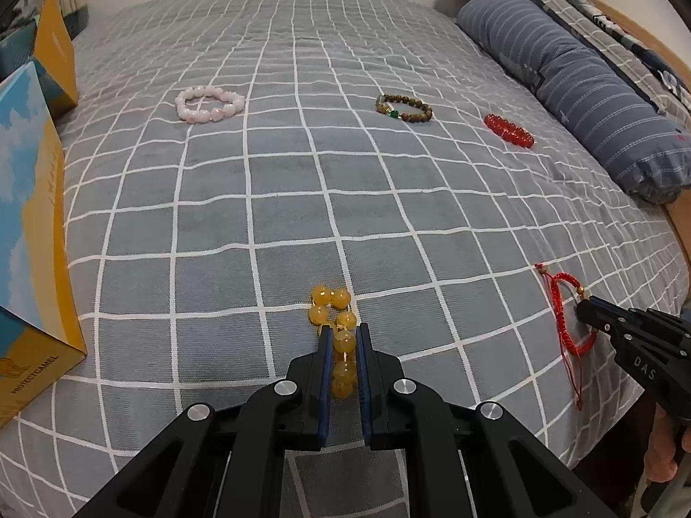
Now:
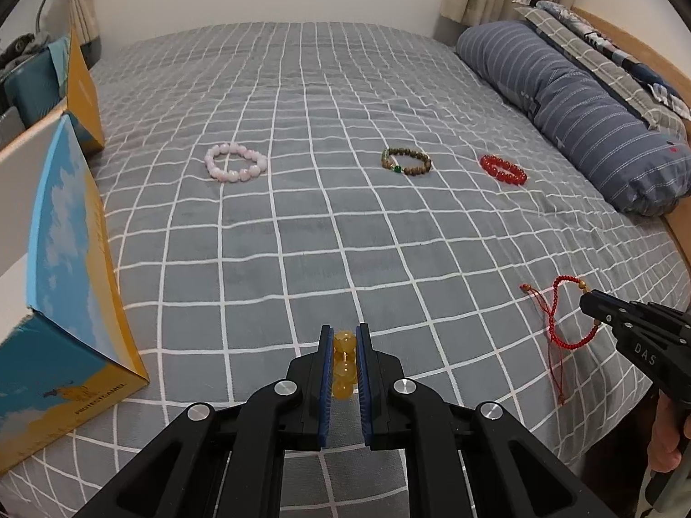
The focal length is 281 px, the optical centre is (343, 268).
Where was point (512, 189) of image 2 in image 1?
[519, 150]
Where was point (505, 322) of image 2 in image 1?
[522, 290]
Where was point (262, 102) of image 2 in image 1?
[247, 52]
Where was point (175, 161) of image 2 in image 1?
[144, 107]
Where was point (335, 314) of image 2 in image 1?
[315, 270]
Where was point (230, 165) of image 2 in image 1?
[202, 107]
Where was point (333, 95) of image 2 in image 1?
[325, 48]
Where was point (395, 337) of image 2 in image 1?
[392, 301]
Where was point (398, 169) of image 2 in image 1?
[394, 114]
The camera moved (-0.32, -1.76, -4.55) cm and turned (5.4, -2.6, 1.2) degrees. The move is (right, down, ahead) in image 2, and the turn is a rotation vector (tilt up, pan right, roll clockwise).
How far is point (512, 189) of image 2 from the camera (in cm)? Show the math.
Match in image 1: (519, 150)
Lens distortion: too large to triangulate
Estimated depth ~ 33.3 cm
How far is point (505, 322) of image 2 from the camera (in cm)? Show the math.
Match in image 1: (522, 290)
Lens distortion: too large to triangulate
Estimated depth ~ 20.9 cm
